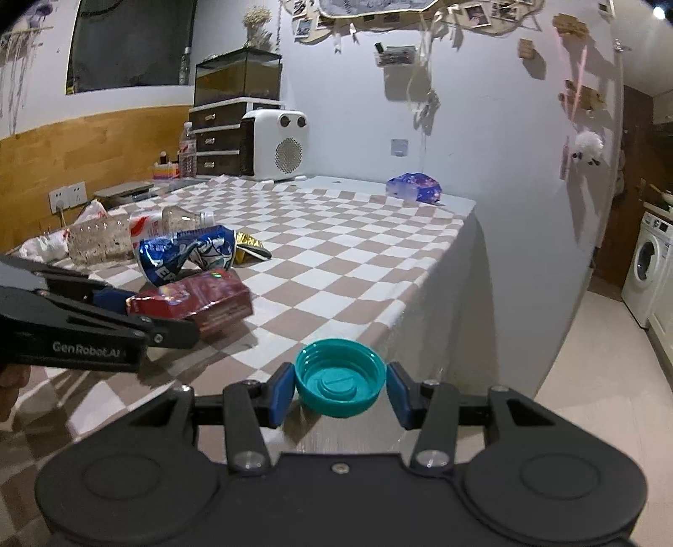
The camera is separated from the spot at (x=337, y=154) by 40.3in.
The Euclidean distance from the spot at (x=307, y=518) to the spot at (x=367, y=62) measures 44.0in.
The camera is separated from the spot at (x=439, y=229) by 19.8in.
The nearer to the camera, of the spot at (x=121, y=172) and the spot at (x=367, y=62), is the spot at (x=367, y=62).
